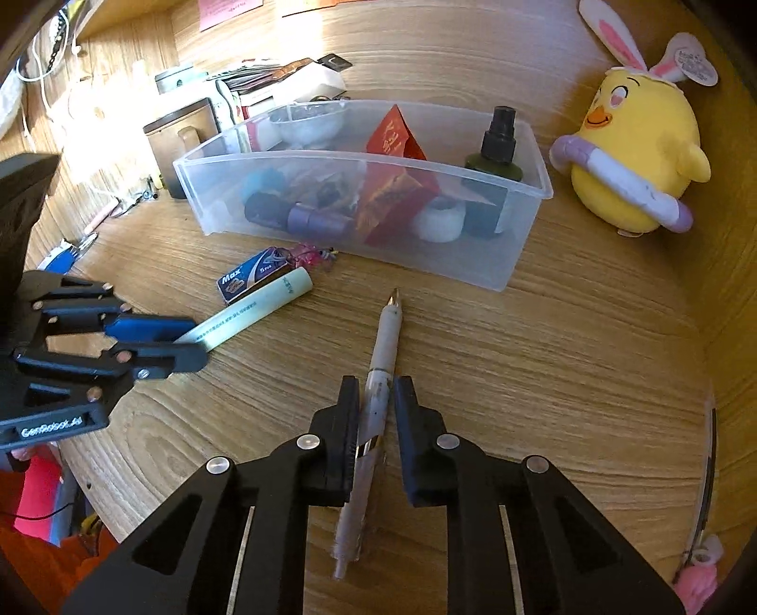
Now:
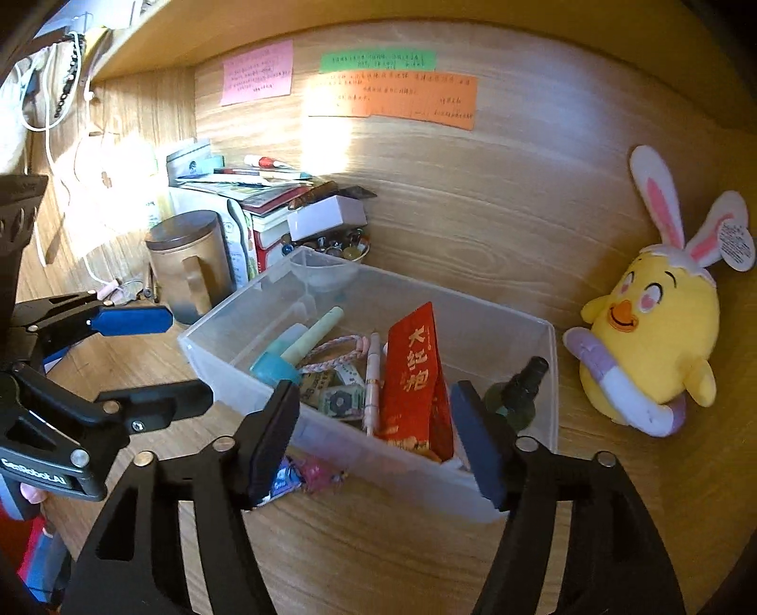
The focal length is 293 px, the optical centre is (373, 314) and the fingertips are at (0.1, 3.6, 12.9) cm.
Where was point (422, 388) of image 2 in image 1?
[395, 151]
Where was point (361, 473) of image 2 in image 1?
[352, 249]
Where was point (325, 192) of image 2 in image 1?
[304, 64]
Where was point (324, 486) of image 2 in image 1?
[313, 267]
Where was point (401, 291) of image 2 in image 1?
[377, 116]
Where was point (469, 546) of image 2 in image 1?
[486, 317]
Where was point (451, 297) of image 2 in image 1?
[422, 108]
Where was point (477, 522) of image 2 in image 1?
[487, 288]
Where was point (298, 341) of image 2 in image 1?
[286, 167]
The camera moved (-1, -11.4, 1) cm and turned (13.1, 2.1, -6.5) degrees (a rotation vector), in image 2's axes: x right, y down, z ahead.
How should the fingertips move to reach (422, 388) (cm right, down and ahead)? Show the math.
Same point in image 1: (395, 151)
Lens distortion: too large to triangulate
Depth ≈ 18.9 cm
Right of the camera = (x - centre x) · depth / focal length = (422 - 373) · 18.9 / 293 = 3.2 cm
Down from the camera = (y - centre y) · depth / focal length = (388 - 314) · 18.9 / 293 = 4.8 cm
From the fingertips = (right, down, depth) - fingertips = (3.2, 4.8, 18.9) - (0.1, 3.6, 12.9) = (3.1, 1.2, 6.0) cm
Between the fingers? no
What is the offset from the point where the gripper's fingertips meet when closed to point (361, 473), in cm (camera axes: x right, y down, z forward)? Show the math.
Same point in image 1: (352, 249)
Lens distortion: too large to triangulate
Depth ≈ 17.8 cm
Right of the camera ≈ -0.8 cm
Down from the camera ≈ 10.8 cm
From the fingertips = (right, down, depth) - fingertips = (-0.8, 10.8, 17.8) - (0.1, 3.6, 12.9) = (-0.9, 7.2, 4.9) cm
Between the fingers? no
